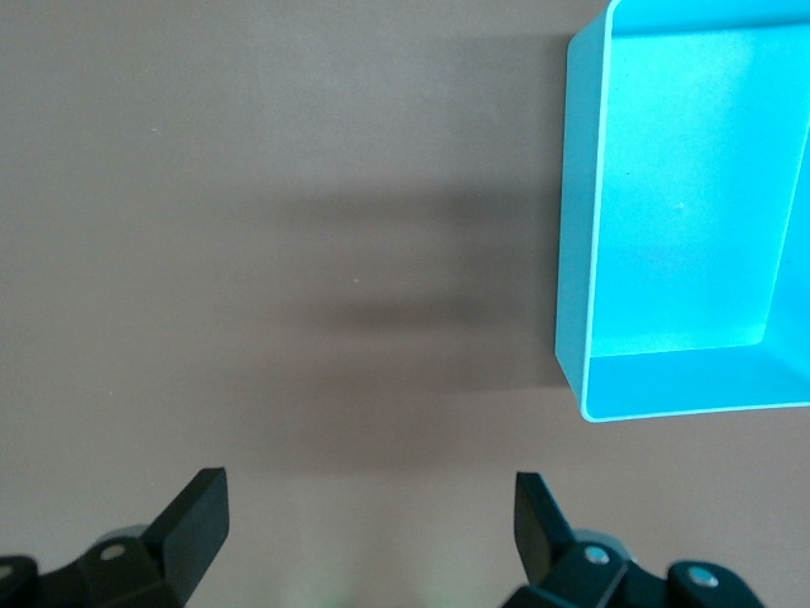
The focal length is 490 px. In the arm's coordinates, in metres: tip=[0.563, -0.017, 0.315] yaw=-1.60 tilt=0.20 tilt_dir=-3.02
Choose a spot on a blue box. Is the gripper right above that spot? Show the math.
Blue box: at (685, 297)
Spot straight below the gripper: (382, 265)
Error right in the picture ≈ 0.302 m
Error up in the picture ≈ -0.039 m
Picture right, in the arm's axes = (cos(yaw), sin(yaw)) = (cos(-1.60), sin(-1.60)) = (-0.029, -1.000)
Picture up, in the arm's axes = (-sin(yaw), cos(yaw)) = (1.000, -0.029)
Move = error right × picture right + error up × picture up = 0.302 × (-0.029, -1.000) + (-0.039) × (1.000, -0.029) = (-0.048, -0.301) m
Goal = tip + move = (0.563, -0.017) + (-0.048, -0.301) = (0.515, -0.318) m
Distance to move = √((-0.048)² + (-0.301)²) = 0.305 m
Lined up (within 0.02 m)? 0.305 ≥ 0.02, so no
